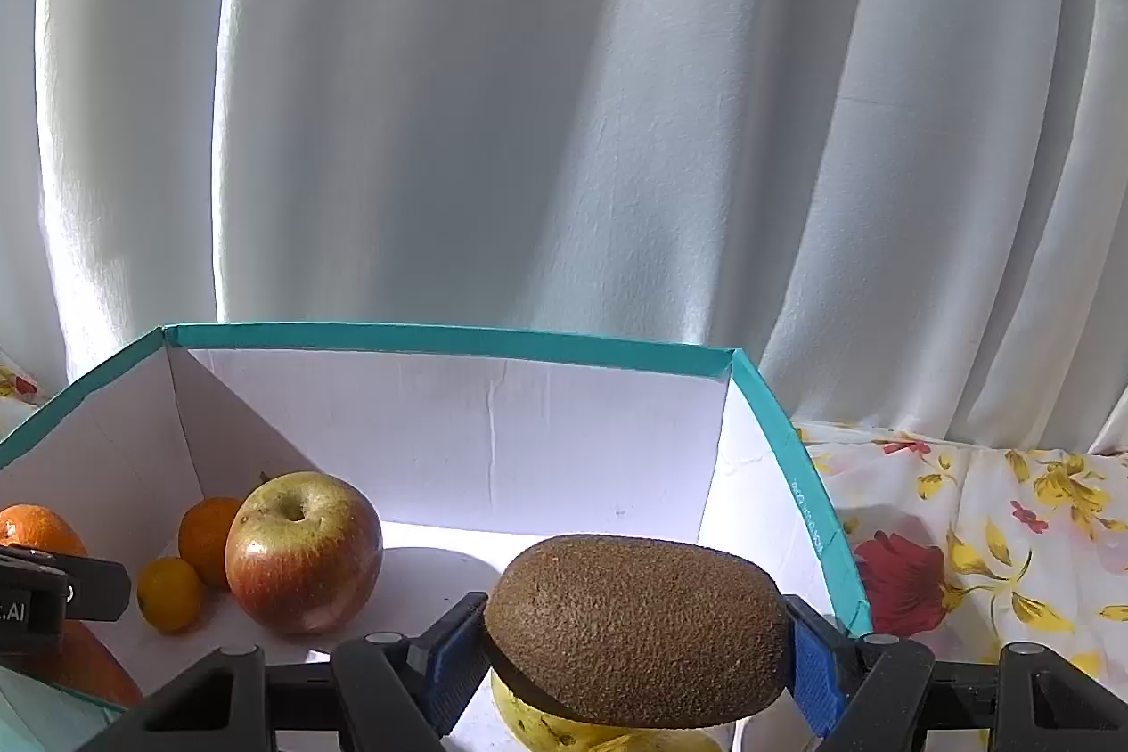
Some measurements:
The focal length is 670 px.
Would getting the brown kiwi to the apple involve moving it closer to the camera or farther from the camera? farther
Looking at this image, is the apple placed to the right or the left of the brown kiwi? left
